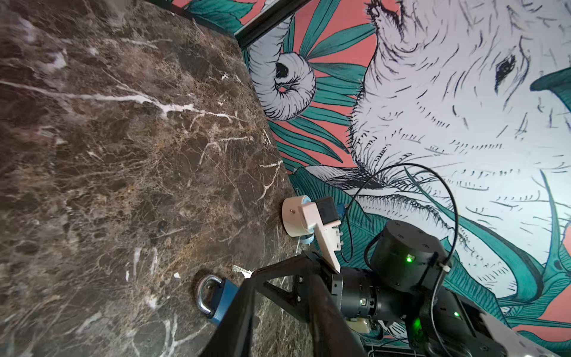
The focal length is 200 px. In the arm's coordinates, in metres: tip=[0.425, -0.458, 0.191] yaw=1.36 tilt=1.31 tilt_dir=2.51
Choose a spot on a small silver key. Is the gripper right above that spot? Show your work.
Small silver key: at (242, 271)
Where the gripper would land: (106, 304)
Gap right in the picture ≈ 0.164 m
Gap up in the picture ≈ 0.048 m
Picture right, in the arm's axes = (cos(yaw), sin(yaw)) = (cos(1.36), sin(1.36)) = (0.209, 0.978)
Picture up, in the arm's axes = (-sin(yaw), cos(yaw)) = (-0.978, 0.209)
Move = gap right × picture right + gap up × picture up = 0.164 × (0.209, 0.978) + 0.048 × (-0.978, 0.209) = (-0.013, 0.170) m
New position = tip + move = (0.425, -0.458) + (-0.013, 0.170) = (0.412, -0.288) m
Distance to move = √((-0.013)² + 0.170²) = 0.170 m
Lined up (within 0.02 m)? 0.170 ≥ 0.02, so no
